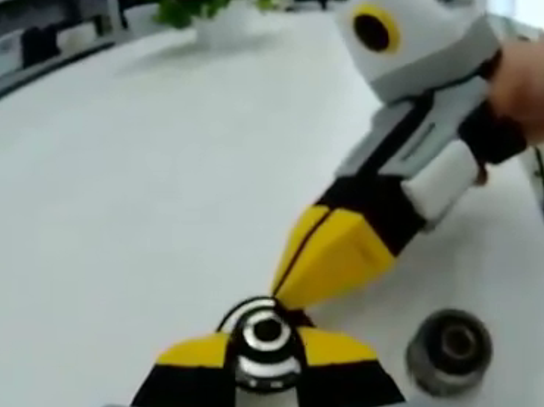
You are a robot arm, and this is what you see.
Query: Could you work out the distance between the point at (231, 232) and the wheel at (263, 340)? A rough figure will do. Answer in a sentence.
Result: The segment joining the point at (231, 232) and the wheel at (263, 340) has a length of 4 inches.
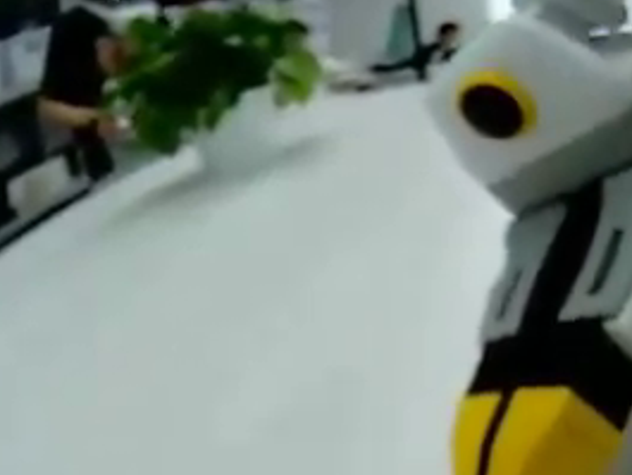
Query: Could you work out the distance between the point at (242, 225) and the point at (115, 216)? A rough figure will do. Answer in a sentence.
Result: The segment joining the point at (242, 225) and the point at (115, 216) has a length of 15 inches.
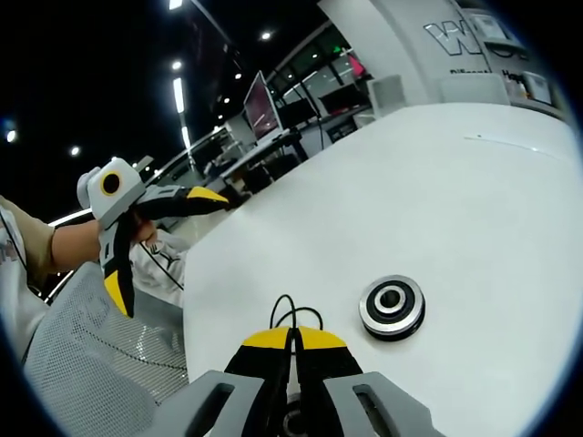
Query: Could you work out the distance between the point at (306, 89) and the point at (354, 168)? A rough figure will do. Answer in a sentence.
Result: The segment joining the point at (306, 89) and the point at (354, 168) has a length of 156 inches.
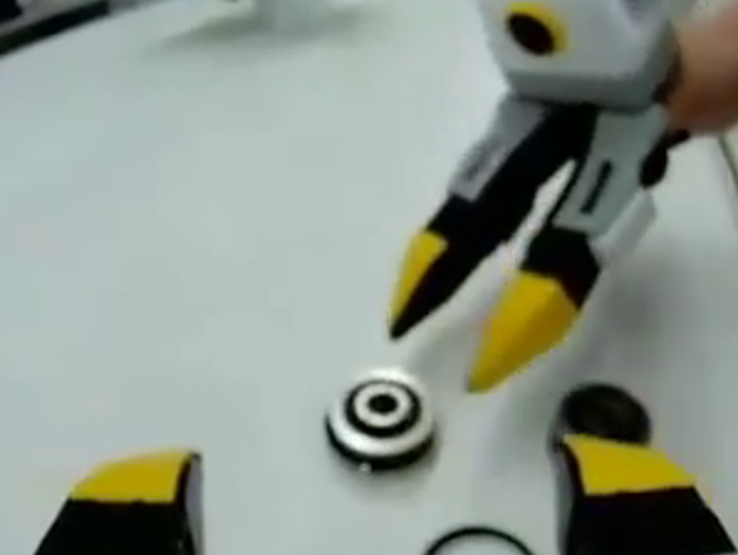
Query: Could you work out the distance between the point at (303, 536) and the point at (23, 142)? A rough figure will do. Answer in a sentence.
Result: The segment joining the point at (303, 536) and the point at (23, 142) has a length of 20 inches.
